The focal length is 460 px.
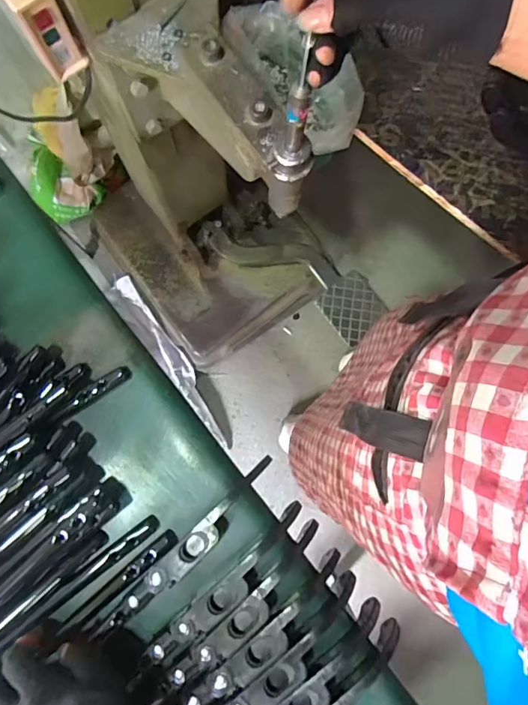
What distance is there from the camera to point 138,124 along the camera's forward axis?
60.8cm

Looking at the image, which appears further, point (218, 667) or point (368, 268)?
point (368, 268)

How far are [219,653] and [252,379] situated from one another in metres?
0.85

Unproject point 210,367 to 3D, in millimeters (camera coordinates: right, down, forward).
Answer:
(-142, 36, 1233)

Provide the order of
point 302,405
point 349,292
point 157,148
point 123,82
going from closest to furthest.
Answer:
point 123,82
point 157,148
point 349,292
point 302,405

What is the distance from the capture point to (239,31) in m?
0.49

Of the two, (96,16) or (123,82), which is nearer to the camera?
(96,16)

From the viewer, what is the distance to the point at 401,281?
129.6 cm

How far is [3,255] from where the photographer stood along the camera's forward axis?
501mm

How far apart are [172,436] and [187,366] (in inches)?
29.54

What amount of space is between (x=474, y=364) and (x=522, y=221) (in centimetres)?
43.7

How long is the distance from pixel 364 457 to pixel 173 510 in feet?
0.64

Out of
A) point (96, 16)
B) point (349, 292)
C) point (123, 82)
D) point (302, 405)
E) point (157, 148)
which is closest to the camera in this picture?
point (96, 16)

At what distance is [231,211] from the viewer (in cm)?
108.1

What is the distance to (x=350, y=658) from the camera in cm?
44.2

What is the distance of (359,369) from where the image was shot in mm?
817

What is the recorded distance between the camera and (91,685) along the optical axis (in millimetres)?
389

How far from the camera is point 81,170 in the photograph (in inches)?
42.21

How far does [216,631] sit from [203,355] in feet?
2.65

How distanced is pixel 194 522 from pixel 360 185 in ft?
3.73

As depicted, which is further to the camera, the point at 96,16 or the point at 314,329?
the point at 314,329

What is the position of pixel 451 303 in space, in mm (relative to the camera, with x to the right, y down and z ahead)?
(159, -43, 400)

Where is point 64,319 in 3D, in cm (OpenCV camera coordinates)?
(-21.4, -3.6, 49.0)
